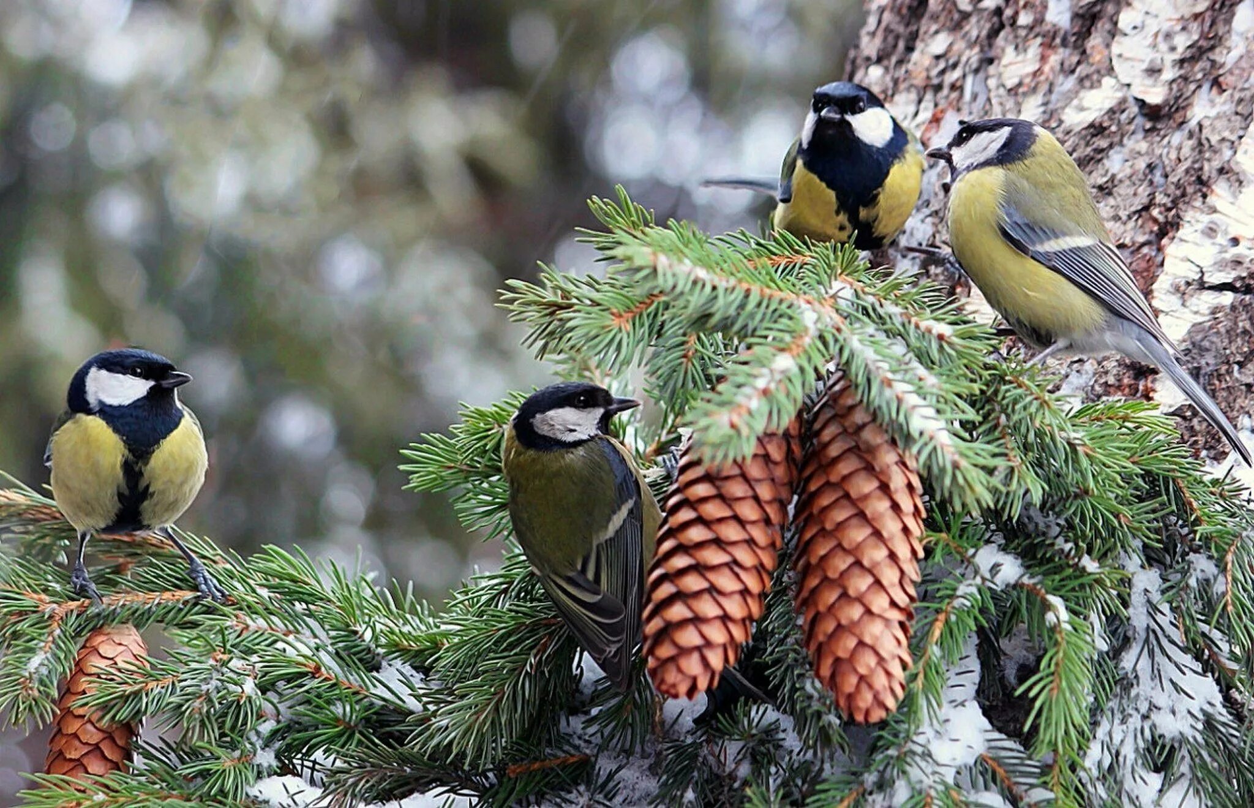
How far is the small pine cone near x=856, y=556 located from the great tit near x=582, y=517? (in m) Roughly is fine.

0.19m.

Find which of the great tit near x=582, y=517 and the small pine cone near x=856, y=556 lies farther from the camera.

The great tit.

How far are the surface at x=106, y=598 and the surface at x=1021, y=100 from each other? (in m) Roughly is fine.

0.44m.

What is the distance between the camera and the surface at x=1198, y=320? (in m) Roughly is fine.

0.67m.

